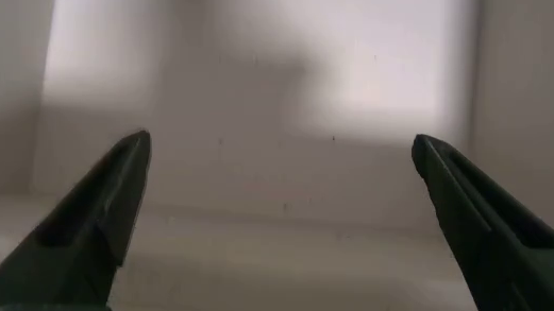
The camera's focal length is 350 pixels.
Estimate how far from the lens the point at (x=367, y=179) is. That's 27.1cm.
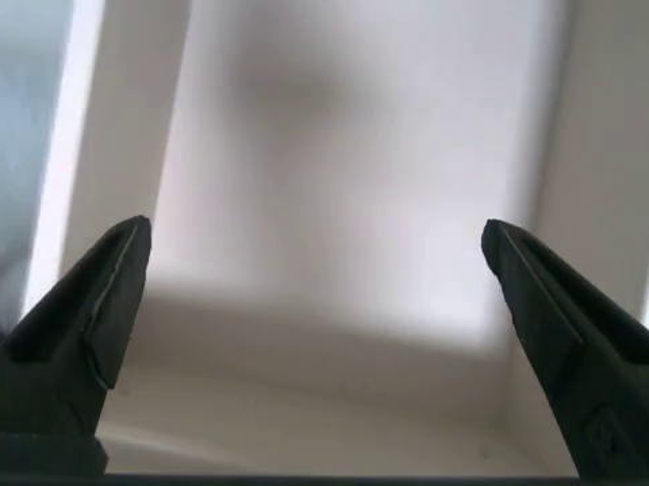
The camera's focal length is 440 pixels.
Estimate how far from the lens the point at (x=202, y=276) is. That's 38.6cm.
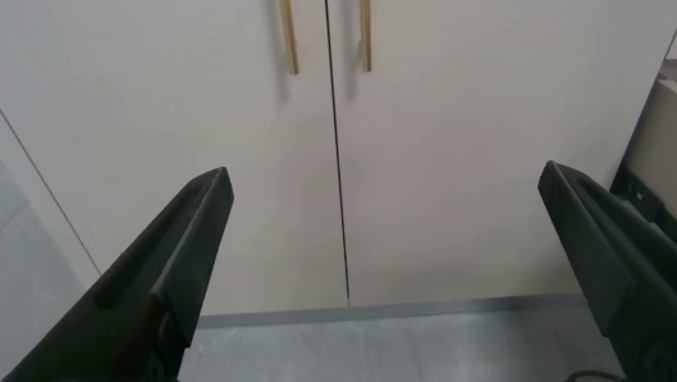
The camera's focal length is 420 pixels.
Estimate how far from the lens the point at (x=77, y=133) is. That's 51.0cm.
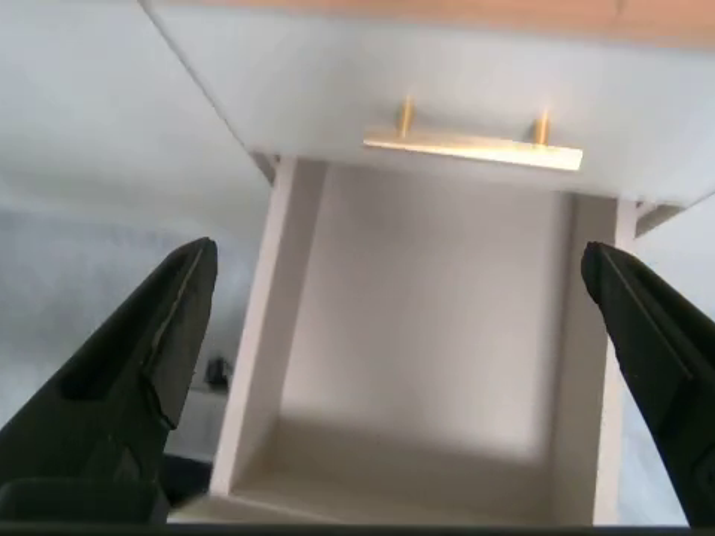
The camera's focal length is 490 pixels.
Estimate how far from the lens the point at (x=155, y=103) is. That's 37.3cm.
